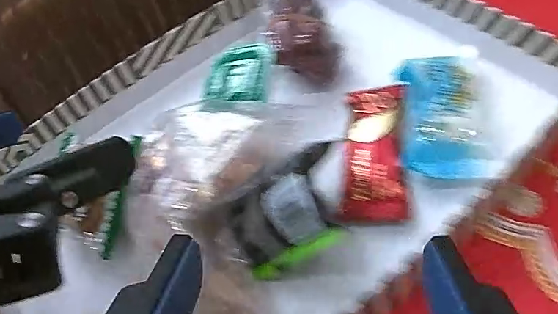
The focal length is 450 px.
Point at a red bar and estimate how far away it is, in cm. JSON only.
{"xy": [375, 158], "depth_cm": 21.6}
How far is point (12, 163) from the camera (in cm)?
26.1
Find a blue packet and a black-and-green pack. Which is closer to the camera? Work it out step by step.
Blue packet: at (438, 116), depth ≈ 20.7 cm
Black-and-green pack: at (289, 219), depth ≈ 18.2 cm
Depths: 18.2 < 20.7
Answer: black-and-green pack
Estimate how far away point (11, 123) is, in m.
0.192
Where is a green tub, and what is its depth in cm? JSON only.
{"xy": [238, 70], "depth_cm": 24.3}
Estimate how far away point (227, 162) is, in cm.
19.0
